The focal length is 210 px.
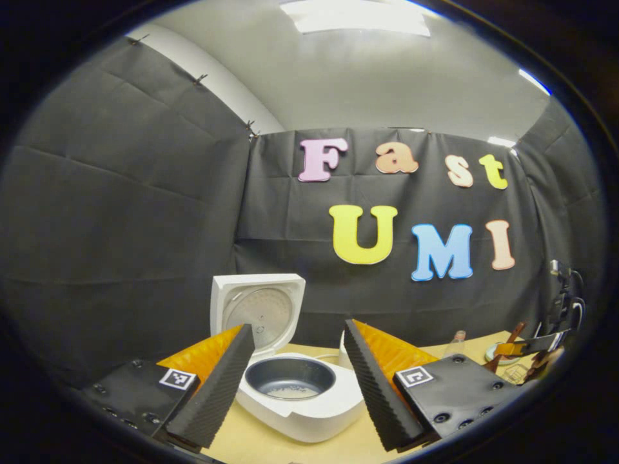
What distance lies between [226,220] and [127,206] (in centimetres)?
62.8

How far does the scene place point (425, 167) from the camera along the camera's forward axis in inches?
40.14

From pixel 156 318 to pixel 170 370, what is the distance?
82.7 centimetres

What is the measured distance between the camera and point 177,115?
0.68m

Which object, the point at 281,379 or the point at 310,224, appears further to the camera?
the point at 310,224

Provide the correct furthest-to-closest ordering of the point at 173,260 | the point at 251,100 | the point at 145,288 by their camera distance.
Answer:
the point at 251,100 > the point at 173,260 > the point at 145,288

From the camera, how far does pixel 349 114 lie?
8.618 feet

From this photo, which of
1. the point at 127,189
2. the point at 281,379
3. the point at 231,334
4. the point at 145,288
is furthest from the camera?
the point at 145,288

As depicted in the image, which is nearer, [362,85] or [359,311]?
[359,311]

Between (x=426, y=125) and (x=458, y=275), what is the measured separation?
2.66 metres

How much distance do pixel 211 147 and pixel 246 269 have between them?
0.81 m

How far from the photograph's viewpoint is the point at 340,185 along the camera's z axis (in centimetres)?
112.7

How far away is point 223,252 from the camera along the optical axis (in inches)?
42.33

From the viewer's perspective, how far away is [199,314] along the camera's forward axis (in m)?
0.83

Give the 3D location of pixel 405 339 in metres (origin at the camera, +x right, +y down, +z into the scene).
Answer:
(0.484, 0.599, 0.813)

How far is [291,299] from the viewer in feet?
1.72

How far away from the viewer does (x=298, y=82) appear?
208.4 centimetres

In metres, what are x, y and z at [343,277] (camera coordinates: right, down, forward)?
(0.171, 0.252, 0.977)

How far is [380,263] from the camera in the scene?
956 millimetres

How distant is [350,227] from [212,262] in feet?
2.45

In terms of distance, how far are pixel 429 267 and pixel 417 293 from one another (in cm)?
15.8

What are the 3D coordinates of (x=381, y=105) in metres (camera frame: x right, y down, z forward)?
(1.022, -1.994, 2.224)

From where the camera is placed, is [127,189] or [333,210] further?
[333,210]
